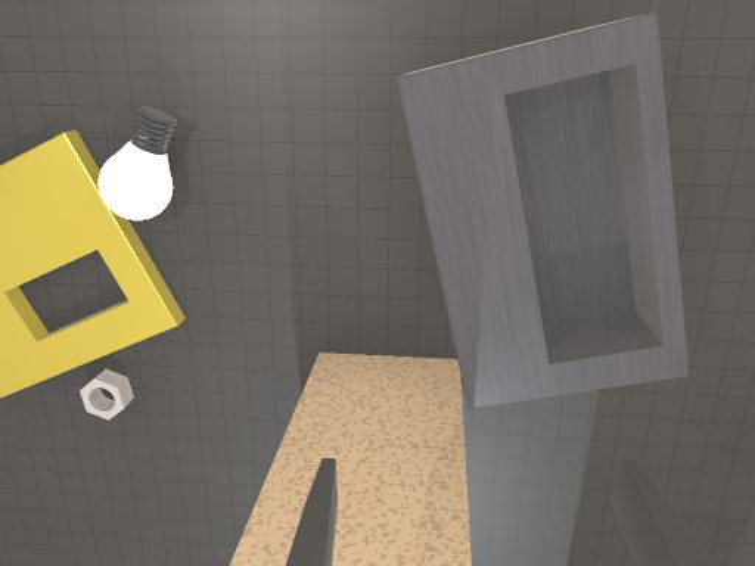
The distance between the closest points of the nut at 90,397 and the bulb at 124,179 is 84 millimeters.
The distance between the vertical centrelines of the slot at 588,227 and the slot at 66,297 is 211 millimeters.
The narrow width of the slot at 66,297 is 26 millimeters.
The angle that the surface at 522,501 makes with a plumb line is 90 deg.
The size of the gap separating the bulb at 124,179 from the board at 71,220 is 6 millimeters.
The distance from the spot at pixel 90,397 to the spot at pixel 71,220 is 86 millimeters.
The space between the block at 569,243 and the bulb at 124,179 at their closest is 91 millimeters.
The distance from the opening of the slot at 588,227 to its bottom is 27 millimeters.
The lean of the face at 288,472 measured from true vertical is 0 deg.
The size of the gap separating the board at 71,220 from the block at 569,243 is 123 millimeters.
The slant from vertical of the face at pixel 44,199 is 90 deg.
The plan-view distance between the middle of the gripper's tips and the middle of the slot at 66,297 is 173 millimeters.
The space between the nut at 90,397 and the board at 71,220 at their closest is 8 millimeters.
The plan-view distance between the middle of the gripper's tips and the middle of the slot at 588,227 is 56 millimeters.
